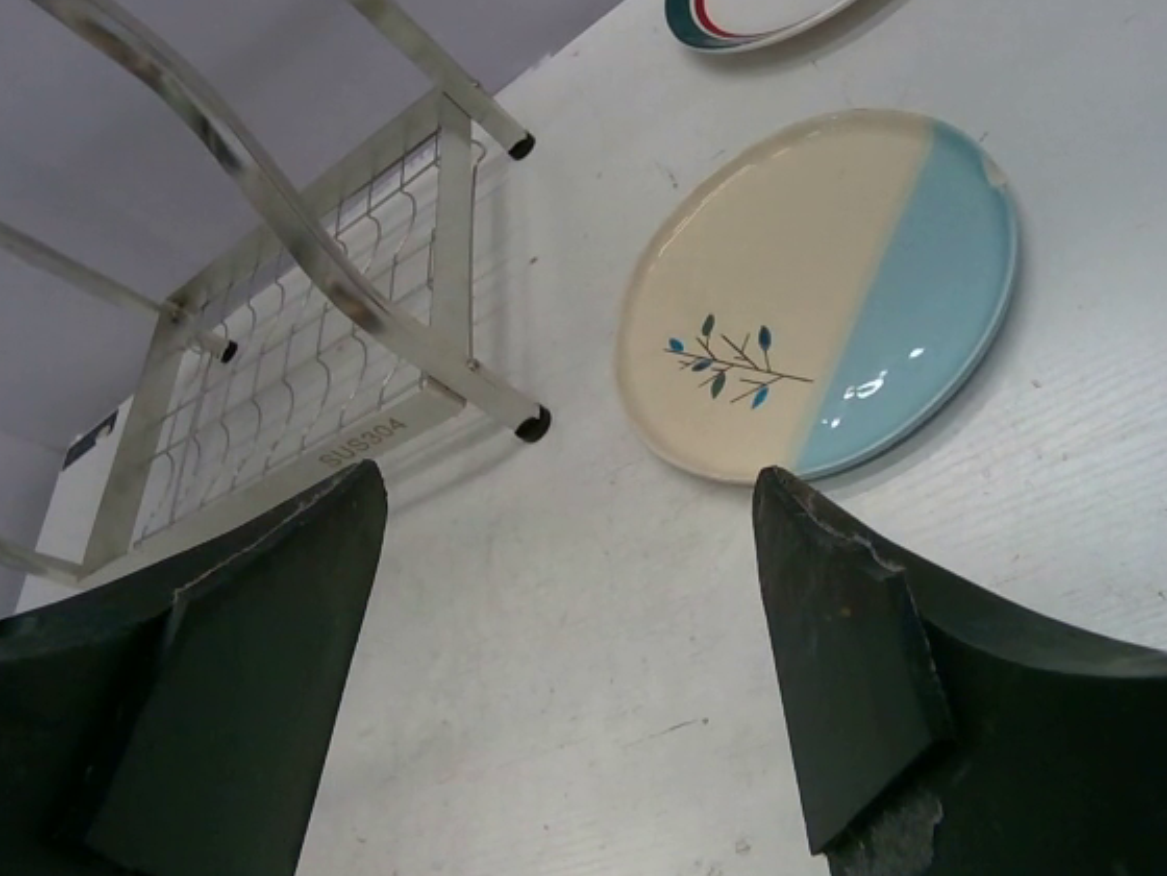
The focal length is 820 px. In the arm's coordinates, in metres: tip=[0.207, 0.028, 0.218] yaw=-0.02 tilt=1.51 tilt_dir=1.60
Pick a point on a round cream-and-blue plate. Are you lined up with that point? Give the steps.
Round cream-and-blue plate: pixel (820, 295)
Spot straight below the gripper: (937, 712)
Gap right in the picture ≈ -0.010 m
Gap up in the picture ≈ 0.189 m
Picture right, in the arm's axes = (cos(yaw), sin(yaw)) = (cos(-0.02), sin(-0.02)) = (1.000, -0.020)
Picture up, in the arm's axes = (-sin(yaw), cos(yaw)) = (0.020, 1.000)
Move = gap right × picture right + gap up × picture up = -0.010 × (1.000, -0.020) + 0.189 × (0.020, 1.000) = (-0.006, 0.189) m
Goal = tip + move = (0.207, 0.028) + (-0.006, 0.189) = (0.201, 0.217) m
Length of the move = √((-0.006)² + 0.189²) = 0.189 m
Lined up (within 0.02 m)? 0.189 ≥ 0.02, so no
